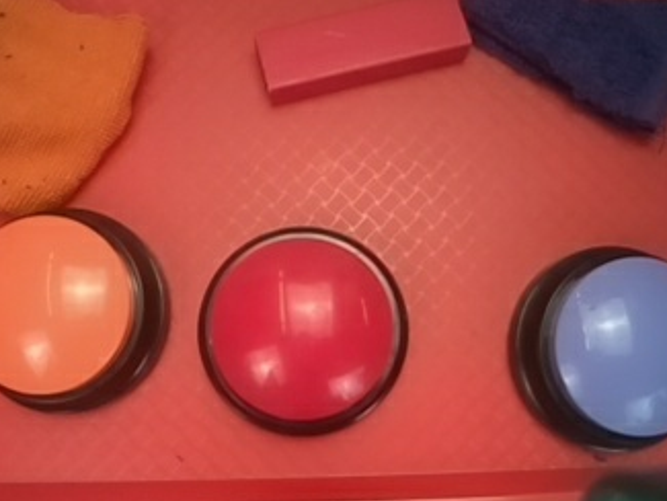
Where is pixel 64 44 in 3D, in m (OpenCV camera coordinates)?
(-0.115, -0.089, 0.297)

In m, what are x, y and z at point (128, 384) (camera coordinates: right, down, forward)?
(-0.087, 0.056, 0.281)

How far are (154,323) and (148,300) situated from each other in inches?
0.40

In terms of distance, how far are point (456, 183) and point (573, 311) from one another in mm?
78

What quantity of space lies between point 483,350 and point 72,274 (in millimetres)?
175

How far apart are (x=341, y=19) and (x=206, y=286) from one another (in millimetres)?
132

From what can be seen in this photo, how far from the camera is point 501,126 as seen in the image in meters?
0.314

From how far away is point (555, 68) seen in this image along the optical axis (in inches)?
12.00

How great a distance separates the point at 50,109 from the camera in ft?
0.950

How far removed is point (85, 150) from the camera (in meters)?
0.297

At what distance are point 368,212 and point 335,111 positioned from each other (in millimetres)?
48

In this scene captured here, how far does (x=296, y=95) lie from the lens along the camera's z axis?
310 mm

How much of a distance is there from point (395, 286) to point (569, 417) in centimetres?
9.0

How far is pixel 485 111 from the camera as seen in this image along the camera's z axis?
0.315 metres

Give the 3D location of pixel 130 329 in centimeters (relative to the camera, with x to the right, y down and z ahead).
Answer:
(-8.1, 3.1, 26.8)

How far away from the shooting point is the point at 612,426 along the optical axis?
0.864 ft

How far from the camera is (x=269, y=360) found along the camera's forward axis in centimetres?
26.2

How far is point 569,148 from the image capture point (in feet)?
1.028
